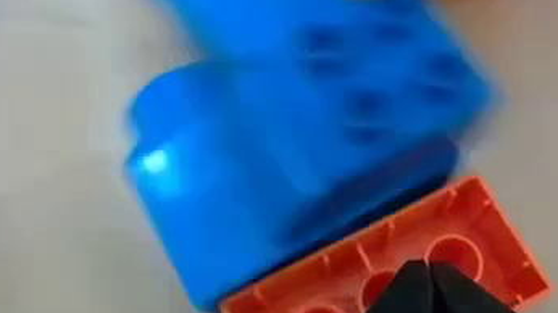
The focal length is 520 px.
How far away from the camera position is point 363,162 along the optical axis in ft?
0.301

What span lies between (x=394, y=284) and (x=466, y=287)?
0.50 inches

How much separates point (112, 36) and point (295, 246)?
0.097 meters

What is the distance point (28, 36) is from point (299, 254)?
0.372ft

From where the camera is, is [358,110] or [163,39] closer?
[358,110]

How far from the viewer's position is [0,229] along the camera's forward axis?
142 millimetres

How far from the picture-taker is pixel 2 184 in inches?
5.81

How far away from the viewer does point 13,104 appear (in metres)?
0.157

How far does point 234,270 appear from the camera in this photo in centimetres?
9.5

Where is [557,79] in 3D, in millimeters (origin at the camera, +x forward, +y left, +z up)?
(148, -84, 24)

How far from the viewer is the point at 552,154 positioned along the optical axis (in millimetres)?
139

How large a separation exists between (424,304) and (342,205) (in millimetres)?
25

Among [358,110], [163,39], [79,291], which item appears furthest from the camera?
[163,39]

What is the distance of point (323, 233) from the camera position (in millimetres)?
99

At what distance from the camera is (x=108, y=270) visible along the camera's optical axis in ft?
0.439

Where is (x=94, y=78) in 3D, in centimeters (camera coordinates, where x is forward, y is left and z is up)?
(15.7, 5.0, 2.1)
